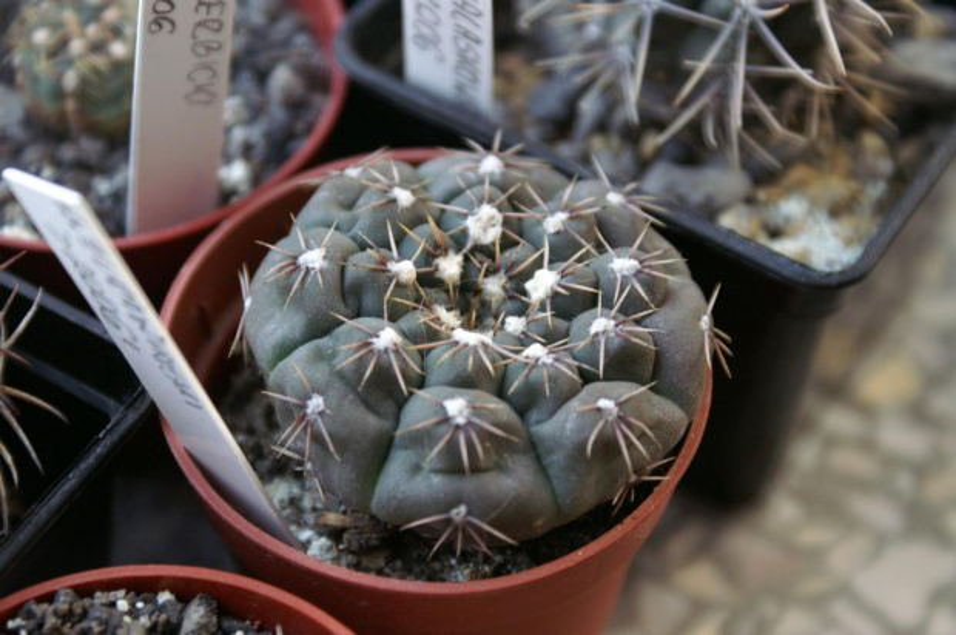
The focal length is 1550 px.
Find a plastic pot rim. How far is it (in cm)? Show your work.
Location: (373, 578)
Edges: (161, 315), (591, 555)
Size in pixels = sqrt((591 - 161)**2 + (555 - 315)**2) = 492 px
Actual size ~ 7.0 cm
Distance from the camera = focal length * actual size / size in pixels = 1550 * 7.0 / 492 = 22.1 cm
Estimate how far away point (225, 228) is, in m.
0.259
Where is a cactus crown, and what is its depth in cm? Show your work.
Location: (475, 344)
Edges: (244, 316), (706, 372)
Size in pixels = sqrt((706 - 244)**2 + (372 - 316)**2) = 465 px
Actual size ~ 6.4 cm
Distance from the camera = focal length * actual size / size in pixels = 1550 * 6.4 / 465 = 21.3 cm
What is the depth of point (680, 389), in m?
0.216
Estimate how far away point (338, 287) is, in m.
0.218
